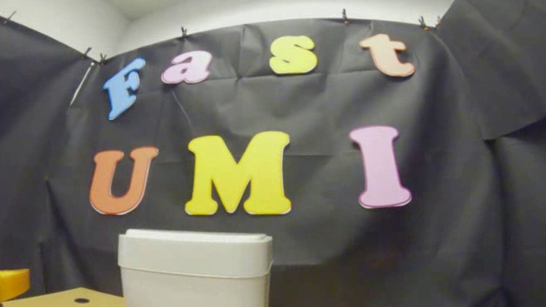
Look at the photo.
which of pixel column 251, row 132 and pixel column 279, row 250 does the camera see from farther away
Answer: pixel column 251, row 132
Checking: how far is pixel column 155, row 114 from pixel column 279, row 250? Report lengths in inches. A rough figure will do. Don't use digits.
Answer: thirty-one inches
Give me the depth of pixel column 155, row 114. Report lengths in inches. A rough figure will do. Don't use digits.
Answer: forty inches
